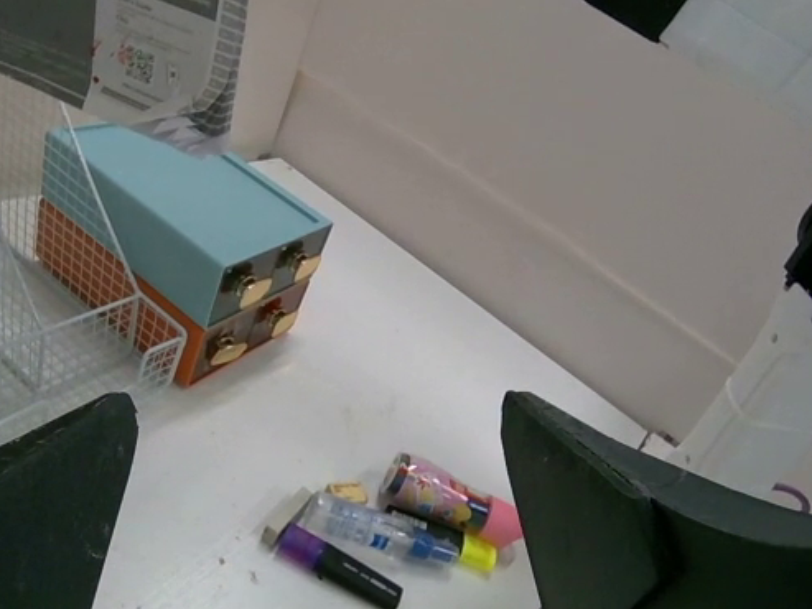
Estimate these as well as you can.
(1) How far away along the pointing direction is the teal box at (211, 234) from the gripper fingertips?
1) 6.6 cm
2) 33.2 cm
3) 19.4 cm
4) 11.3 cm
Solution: 2) 33.2 cm
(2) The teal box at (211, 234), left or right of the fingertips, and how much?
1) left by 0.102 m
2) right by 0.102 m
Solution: 1) left by 0.102 m
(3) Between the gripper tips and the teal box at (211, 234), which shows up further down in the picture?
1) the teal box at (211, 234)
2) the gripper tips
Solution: 2) the gripper tips
